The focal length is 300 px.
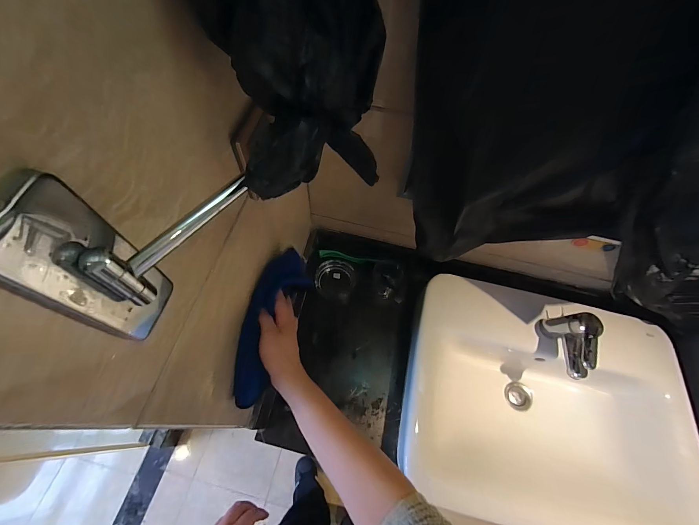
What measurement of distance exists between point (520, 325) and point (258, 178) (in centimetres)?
66.0

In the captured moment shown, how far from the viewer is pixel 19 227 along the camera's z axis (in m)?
0.129

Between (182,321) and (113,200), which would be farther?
(182,321)

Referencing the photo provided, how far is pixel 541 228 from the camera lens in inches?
20.47

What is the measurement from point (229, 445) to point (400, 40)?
1.407 meters

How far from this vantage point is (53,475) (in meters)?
1.144

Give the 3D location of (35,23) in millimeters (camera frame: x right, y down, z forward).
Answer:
(-133, -101, 128)

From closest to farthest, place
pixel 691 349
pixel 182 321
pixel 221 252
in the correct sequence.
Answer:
pixel 182 321 → pixel 221 252 → pixel 691 349

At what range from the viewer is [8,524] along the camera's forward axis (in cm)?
109.9

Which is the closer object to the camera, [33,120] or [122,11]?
[33,120]

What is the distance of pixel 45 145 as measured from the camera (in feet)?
0.463

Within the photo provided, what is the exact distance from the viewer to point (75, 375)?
181mm

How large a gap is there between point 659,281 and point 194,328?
601 mm

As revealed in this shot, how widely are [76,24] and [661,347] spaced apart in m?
0.963

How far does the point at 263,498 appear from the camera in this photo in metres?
1.119

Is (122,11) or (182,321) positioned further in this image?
(182,321)

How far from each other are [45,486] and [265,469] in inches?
32.05

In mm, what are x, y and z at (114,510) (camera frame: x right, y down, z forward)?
(-841, 889, 1083)

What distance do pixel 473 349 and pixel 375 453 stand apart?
0.407m

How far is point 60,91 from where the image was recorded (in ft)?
0.466

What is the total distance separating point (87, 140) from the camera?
16.0 centimetres

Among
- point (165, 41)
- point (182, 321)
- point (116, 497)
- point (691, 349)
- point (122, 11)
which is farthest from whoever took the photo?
point (116, 497)

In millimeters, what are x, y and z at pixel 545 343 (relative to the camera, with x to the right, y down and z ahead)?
(413, 171, 637)
